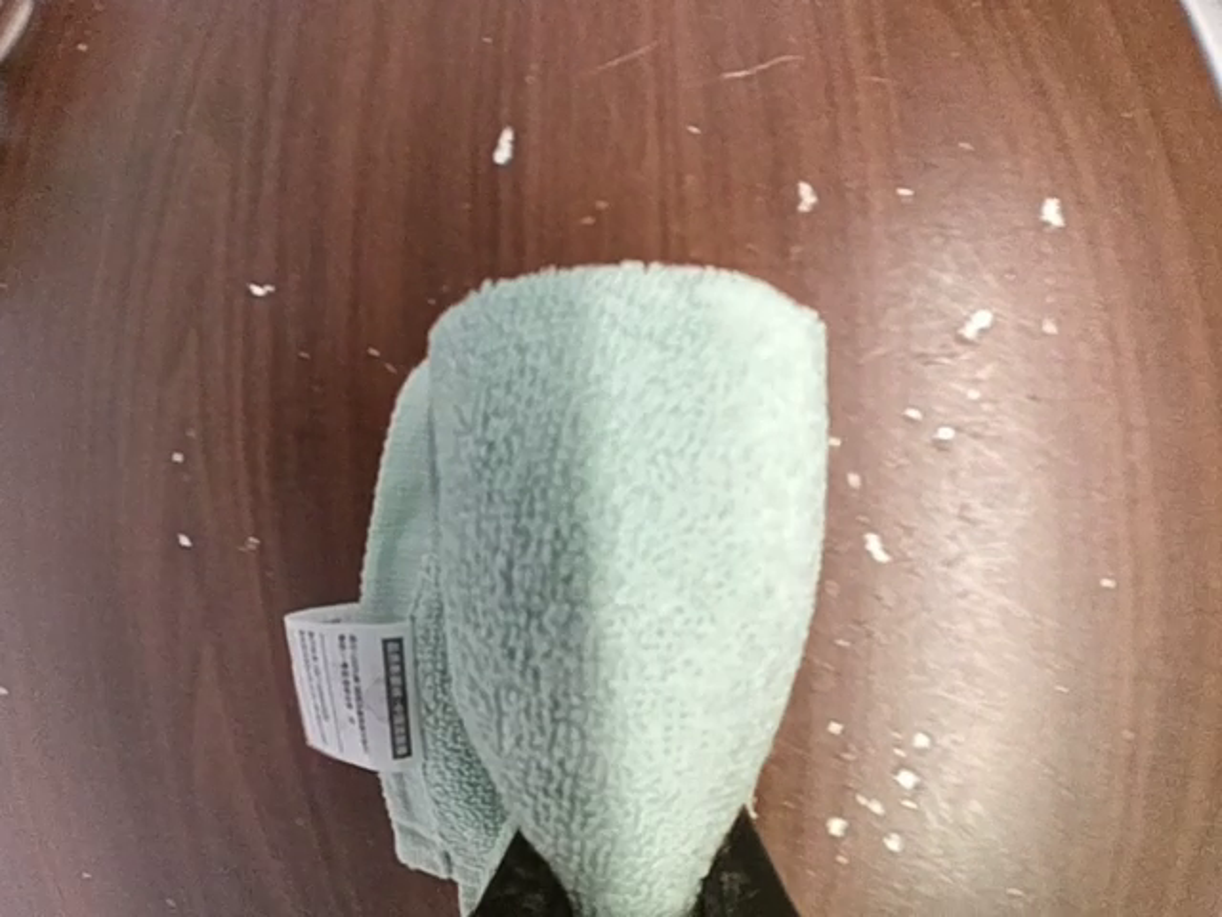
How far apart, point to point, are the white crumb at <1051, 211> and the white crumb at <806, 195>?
about 5 centimeters
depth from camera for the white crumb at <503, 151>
about 12 centimeters
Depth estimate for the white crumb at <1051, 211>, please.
about 11 centimeters
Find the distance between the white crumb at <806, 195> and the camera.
about 11 centimeters
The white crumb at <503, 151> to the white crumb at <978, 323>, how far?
about 10 centimeters
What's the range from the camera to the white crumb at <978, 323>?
about 11 centimeters
